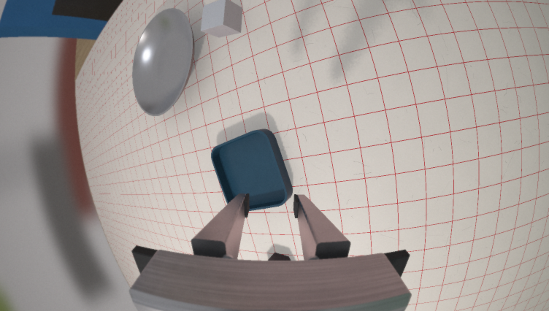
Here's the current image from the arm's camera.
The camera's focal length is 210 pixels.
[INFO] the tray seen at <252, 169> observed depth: 277 millimeters
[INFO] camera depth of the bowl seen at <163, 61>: 322 millimeters
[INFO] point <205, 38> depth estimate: 277 millimeters
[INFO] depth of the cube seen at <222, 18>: 215 millimeters
